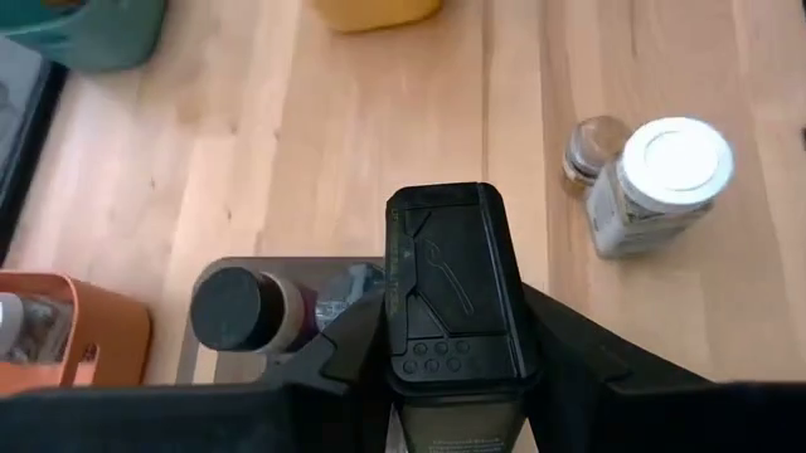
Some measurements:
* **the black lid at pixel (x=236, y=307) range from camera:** 21 centimetres
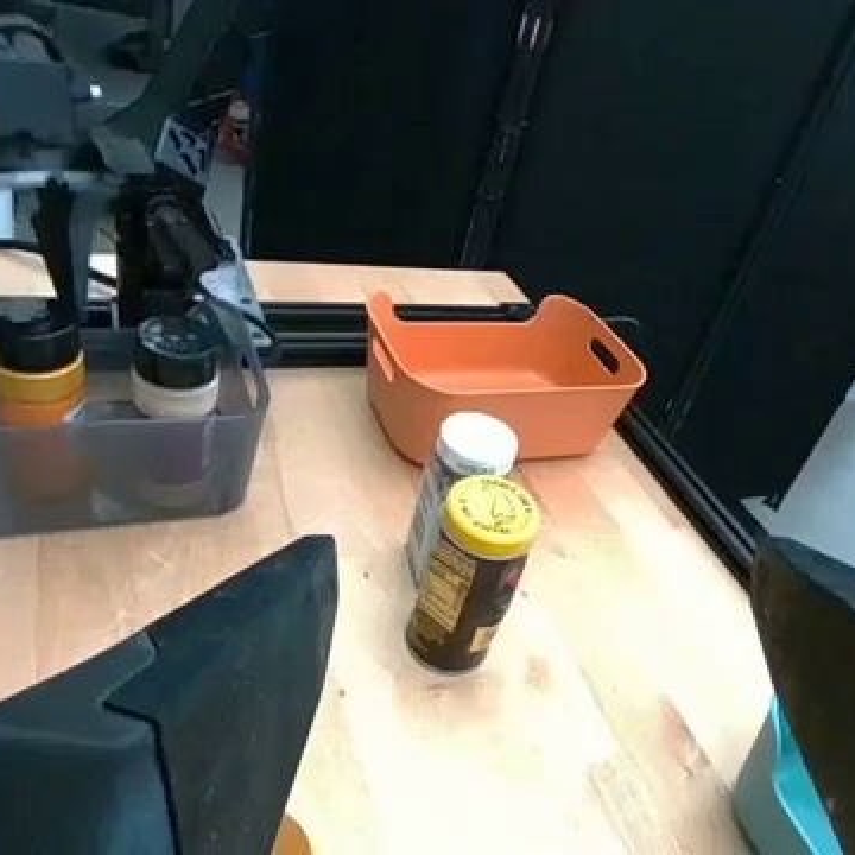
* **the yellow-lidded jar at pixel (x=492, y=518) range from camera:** 38 centimetres
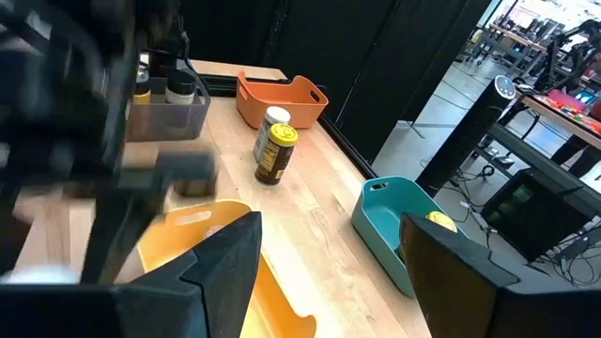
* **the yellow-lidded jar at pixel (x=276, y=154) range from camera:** 52 centimetres
